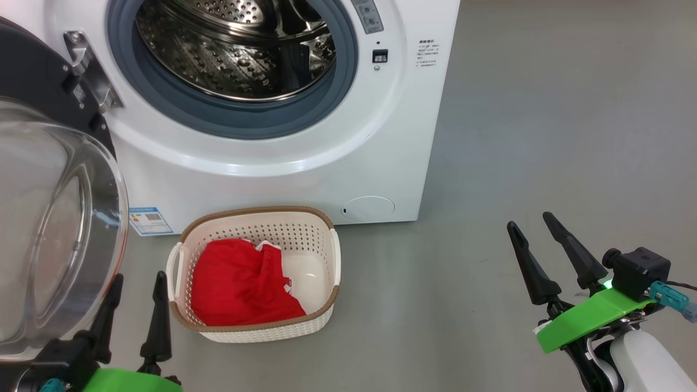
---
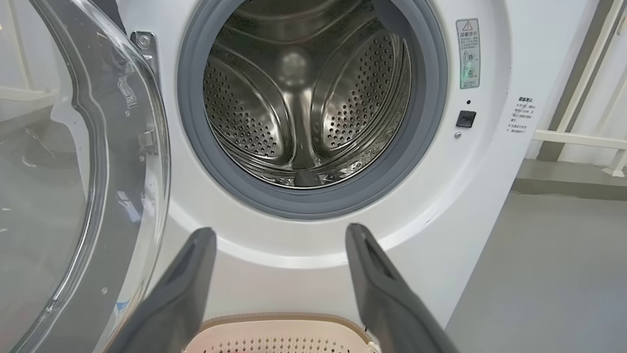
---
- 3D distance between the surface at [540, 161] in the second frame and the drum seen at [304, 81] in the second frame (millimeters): 1114
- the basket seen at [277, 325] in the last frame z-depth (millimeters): 505
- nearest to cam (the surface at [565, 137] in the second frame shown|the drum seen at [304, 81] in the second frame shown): drum seen at [304, 81] in the second frame shown
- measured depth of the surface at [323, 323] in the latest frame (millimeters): 512
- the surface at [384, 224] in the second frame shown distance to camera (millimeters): 494
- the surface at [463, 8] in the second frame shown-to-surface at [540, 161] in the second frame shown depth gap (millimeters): 978
